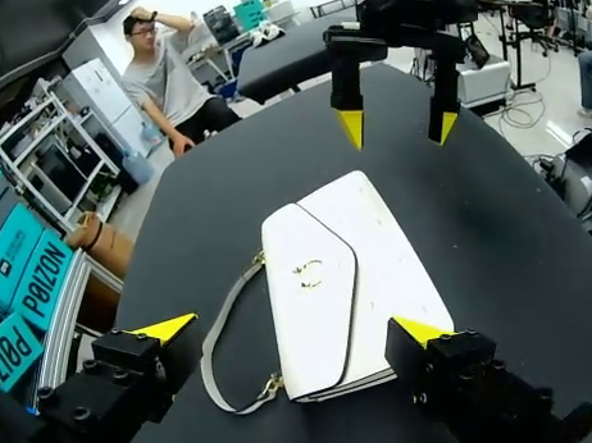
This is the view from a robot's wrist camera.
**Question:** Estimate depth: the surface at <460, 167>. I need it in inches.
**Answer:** 11.9 inches.

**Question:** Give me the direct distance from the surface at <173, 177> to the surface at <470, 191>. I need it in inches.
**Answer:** 26.1 inches.

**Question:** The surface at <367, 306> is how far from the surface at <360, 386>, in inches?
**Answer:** 2.5 inches.

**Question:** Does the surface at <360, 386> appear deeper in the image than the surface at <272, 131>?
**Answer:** No.

